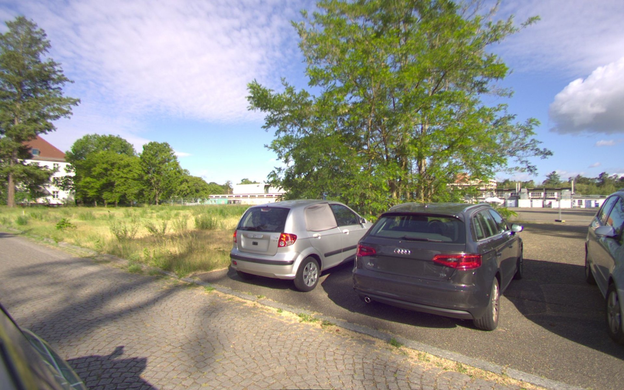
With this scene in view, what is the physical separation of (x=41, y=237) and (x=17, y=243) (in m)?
1.49

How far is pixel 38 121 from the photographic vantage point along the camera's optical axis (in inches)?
2007

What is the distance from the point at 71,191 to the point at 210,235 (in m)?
80.3

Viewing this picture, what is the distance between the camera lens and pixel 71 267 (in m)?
7.46

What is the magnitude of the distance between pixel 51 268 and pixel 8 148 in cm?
5552

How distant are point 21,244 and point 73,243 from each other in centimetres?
207

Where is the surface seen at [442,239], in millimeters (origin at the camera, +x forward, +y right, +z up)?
(3622, 1507, -499)

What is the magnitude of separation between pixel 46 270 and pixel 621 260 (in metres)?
9.84

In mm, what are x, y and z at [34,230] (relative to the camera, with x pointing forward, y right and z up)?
(15403, -12970, -1700)

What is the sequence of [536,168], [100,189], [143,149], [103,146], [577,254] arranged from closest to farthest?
[577,254]
[536,168]
[143,149]
[100,189]
[103,146]

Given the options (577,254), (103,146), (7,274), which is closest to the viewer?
(7,274)

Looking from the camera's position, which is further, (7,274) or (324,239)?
(7,274)

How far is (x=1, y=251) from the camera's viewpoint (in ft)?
32.4

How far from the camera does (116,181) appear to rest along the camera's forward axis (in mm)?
60299

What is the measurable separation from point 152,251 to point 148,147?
5164cm

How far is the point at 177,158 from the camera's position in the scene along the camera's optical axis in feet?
191

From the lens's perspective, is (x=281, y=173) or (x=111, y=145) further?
(x=111, y=145)

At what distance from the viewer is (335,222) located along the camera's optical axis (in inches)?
240

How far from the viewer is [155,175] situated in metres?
55.0

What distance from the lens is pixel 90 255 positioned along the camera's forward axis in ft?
31.5

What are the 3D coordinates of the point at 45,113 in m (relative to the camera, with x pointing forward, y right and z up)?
(50.10, -40.41, 12.09)

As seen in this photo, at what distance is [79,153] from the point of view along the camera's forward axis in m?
75.6

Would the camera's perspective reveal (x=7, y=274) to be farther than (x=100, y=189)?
No
